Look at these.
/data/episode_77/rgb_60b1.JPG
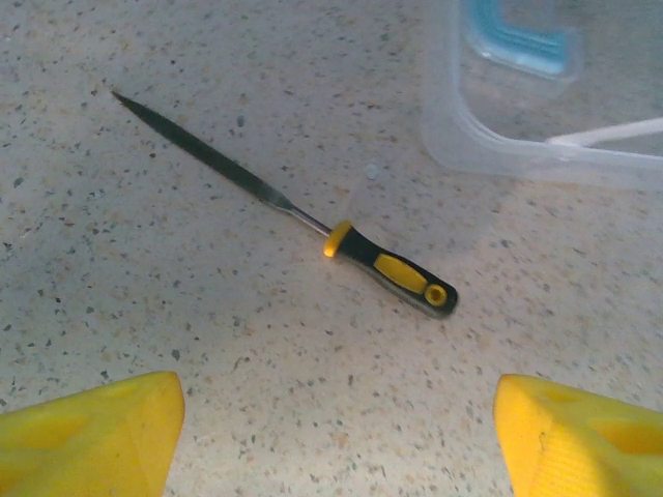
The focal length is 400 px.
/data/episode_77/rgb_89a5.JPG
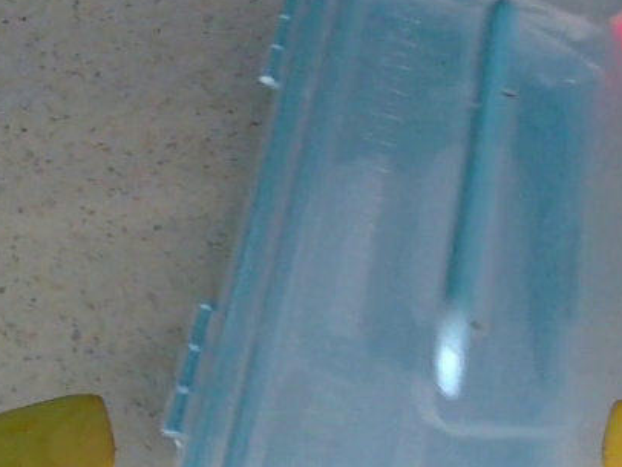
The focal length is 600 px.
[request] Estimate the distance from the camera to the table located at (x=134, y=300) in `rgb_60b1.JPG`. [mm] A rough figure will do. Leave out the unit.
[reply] 164
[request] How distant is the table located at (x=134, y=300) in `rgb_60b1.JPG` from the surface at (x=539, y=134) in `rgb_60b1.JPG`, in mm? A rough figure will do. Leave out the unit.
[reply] 207
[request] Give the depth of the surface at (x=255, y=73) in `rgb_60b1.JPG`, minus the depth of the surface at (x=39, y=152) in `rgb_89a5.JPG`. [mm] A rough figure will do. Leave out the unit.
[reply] -108
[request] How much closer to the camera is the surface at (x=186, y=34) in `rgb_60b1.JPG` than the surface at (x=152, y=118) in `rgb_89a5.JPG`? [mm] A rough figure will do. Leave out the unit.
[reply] 126
